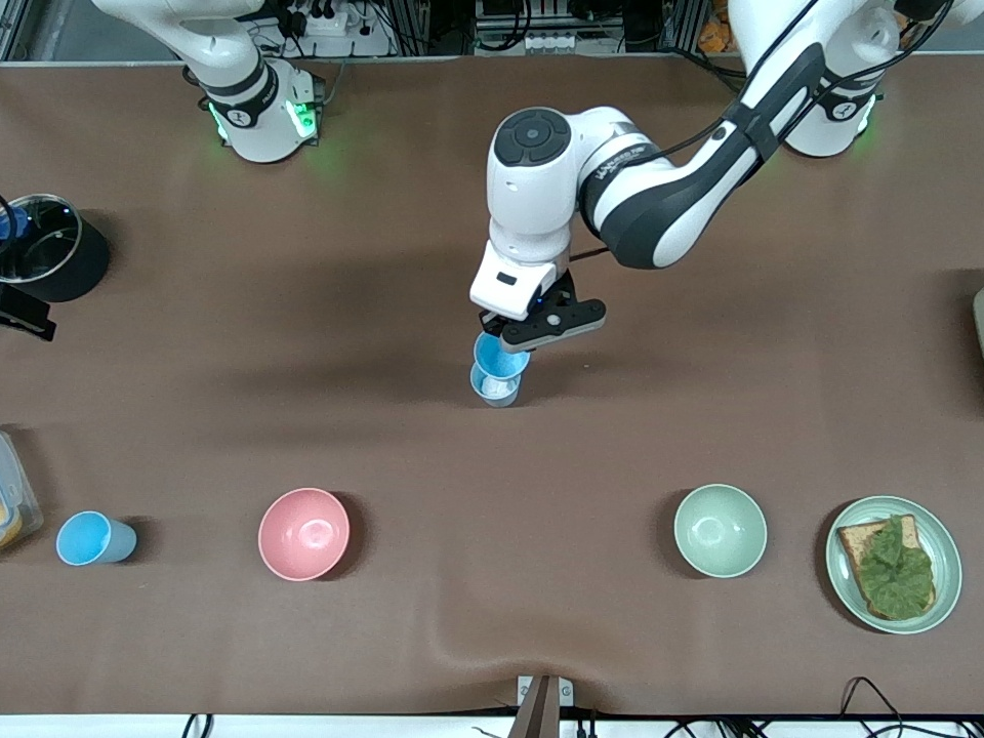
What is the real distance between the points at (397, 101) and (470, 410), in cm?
64.9
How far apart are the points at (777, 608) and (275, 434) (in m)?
0.822
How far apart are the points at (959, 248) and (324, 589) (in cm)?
120.7
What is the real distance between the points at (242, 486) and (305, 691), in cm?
32.4
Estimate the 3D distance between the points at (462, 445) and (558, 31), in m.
1.648
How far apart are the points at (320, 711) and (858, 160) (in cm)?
127.8
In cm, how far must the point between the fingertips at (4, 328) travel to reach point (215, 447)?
41.9
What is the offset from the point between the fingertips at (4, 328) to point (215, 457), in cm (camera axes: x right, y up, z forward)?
4.3, -18.5, 37.6
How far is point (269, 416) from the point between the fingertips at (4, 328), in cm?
43.4
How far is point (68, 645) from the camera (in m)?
0.994
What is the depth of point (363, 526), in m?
1.045
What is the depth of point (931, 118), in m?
1.284
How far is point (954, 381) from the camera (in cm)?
110.1
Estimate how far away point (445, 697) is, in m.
0.951
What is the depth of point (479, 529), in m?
1.037
